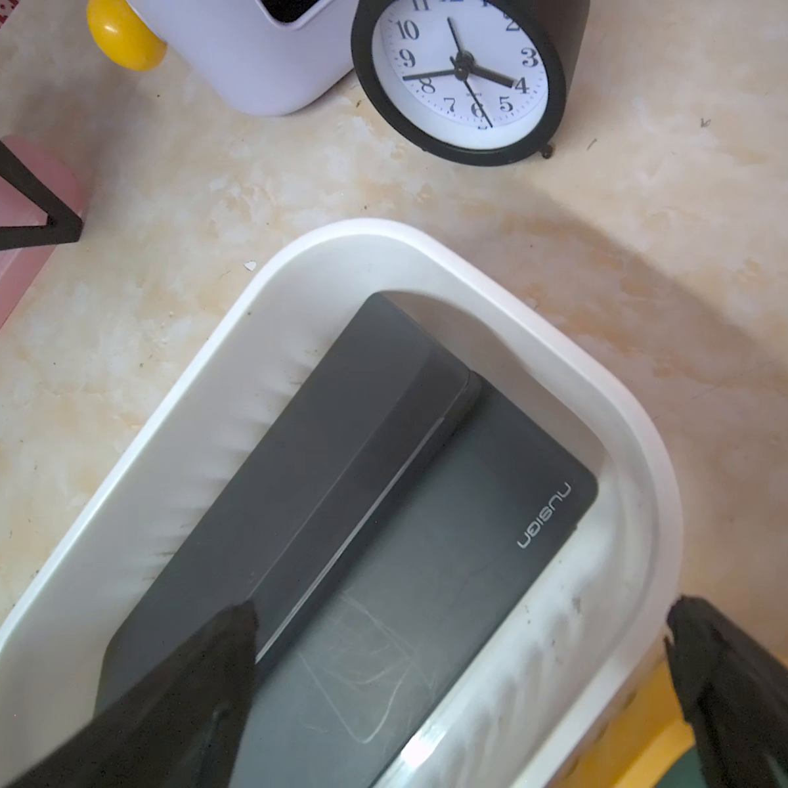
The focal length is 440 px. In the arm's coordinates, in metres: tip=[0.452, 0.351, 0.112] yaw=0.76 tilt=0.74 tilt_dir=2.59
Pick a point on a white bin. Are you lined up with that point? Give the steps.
White bin: pixel (171, 471)
Where the gripper would land if it went straight down: (502, 587)
Gap right in the image ≈ -0.129 m
Gap up in the image ≈ 0.037 m
Image right, in the arm's axes = (cos(yaw), sin(yaw)) = (cos(0.76), sin(0.76)) = (0.725, 0.689)
Image up, in the arm's axes = (-sin(yaw), cos(yaw)) = (-0.689, 0.725)
Move = gap right * image right + gap up * image up = -0.129 * (0.725, 0.689) + 0.037 * (-0.689, 0.725) = (-0.119, -0.062) m
Target = tip + move = (0.452, 0.351) + (-0.119, -0.062) = (0.333, 0.289) m
Distance to move = sqrt((-0.119)^2 + (-0.062)^2) = 0.134 m
Lined up (within 0.02 m)? 0.134 >= 0.02, so no
